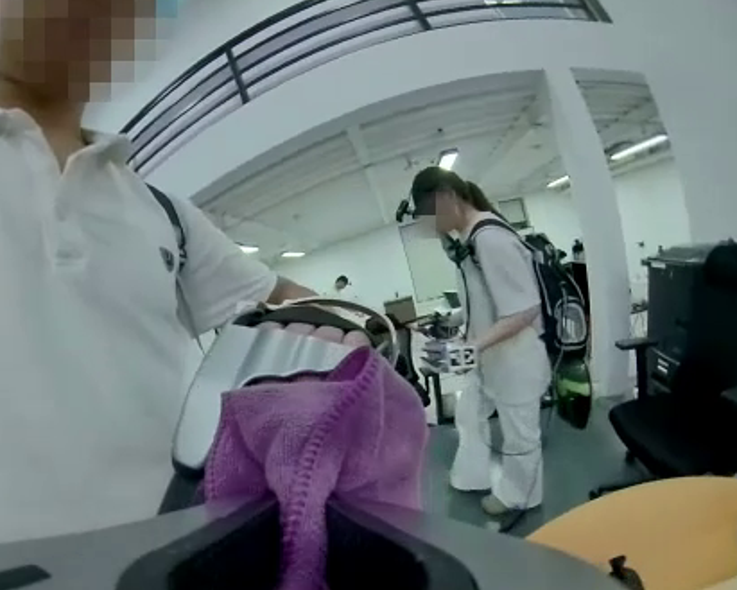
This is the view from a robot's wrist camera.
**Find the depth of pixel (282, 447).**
It's roughly 85 millimetres from the lens.

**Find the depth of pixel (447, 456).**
It's roughly 1564 millimetres from the lens.

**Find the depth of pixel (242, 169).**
It's roughly 2110 millimetres from the lens.

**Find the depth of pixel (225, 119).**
It's roughly 1901 millimetres from the lens.

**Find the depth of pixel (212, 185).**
It's roughly 2123 millimetres from the lens.

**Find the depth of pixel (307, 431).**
It's roughly 89 millimetres from the lens.

